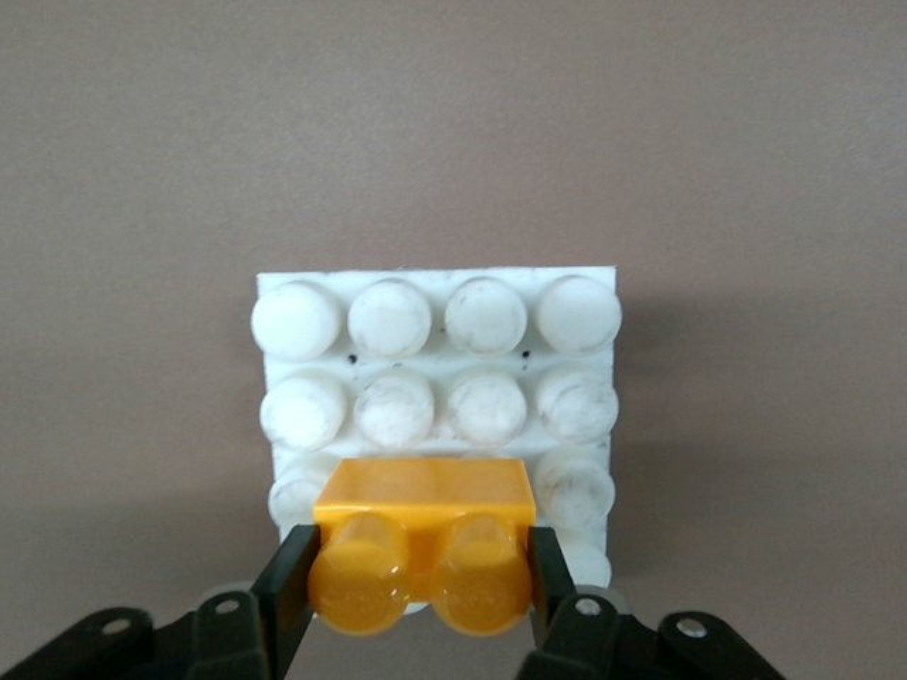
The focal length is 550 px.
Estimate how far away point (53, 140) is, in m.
0.189
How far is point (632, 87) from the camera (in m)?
0.192
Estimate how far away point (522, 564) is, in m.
0.141
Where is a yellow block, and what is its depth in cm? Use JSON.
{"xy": [417, 530], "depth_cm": 15.2}
